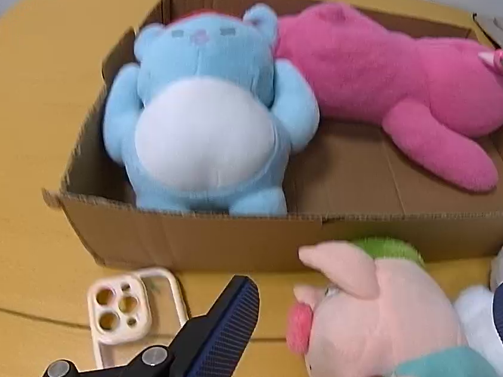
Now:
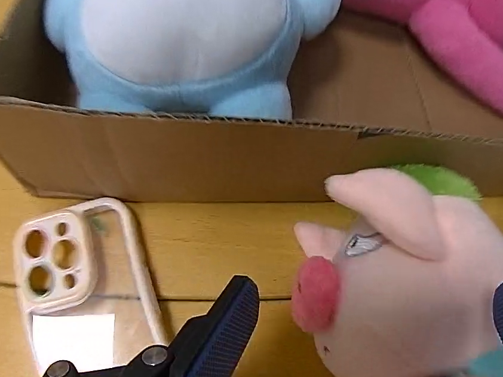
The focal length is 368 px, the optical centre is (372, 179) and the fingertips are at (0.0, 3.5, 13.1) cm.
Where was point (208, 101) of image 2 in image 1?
[227, 202]
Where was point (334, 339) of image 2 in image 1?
[312, 358]
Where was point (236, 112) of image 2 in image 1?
[246, 210]
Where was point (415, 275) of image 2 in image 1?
[363, 310]
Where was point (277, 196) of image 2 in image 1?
[280, 267]
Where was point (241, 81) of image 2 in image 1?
[248, 189]
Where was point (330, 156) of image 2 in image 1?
[310, 237]
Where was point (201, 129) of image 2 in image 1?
[224, 223]
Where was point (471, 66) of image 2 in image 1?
[433, 155]
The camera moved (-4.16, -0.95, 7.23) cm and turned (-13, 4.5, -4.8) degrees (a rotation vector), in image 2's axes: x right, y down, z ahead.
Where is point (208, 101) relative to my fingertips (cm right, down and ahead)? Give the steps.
In image 1: (227, 202)
Lens distortion: too large to triangulate
Depth ≈ 15.7 cm
Right of the camera ≈ -7.7 cm
Down from the camera ≈ -3.6 cm
Offset = (right, down, depth) − fingertips = (-7.7, -3.6, 15.7) − (0.0, 3.5, 13.1) = (-7.7, -7.1, 2.6) cm
Between the fingers? no
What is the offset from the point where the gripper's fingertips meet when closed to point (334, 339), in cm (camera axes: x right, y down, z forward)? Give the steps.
In image 1: (312, 358)
Lens distortion: too large to triangulate
Depth ≈ 11.8 cm
Right of the camera ≈ -1.3 cm
Down from the camera ≈ 5.5 cm
Offset = (right, down, depth) − fingertips = (-1.3, 5.5, 11.8) − (0.0, 3.5, 13.1) = (-1.3, 2.0, -1.3) cm
Between the fingers? maybe
